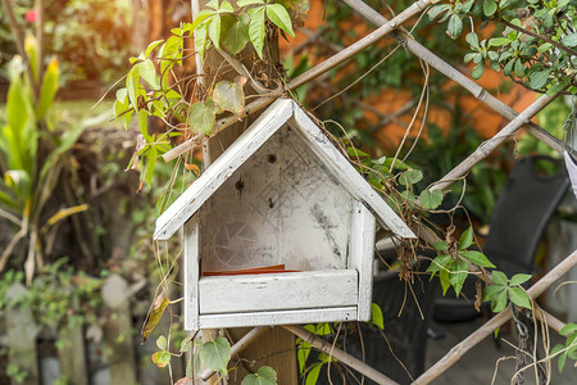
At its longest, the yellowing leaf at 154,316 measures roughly 69 mm.
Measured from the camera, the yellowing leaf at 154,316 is 1175 mm away.
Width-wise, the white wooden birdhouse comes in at 288 mm.
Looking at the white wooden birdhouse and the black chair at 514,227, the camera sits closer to the white wooden birdhouse.
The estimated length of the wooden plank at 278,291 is 195 mm.
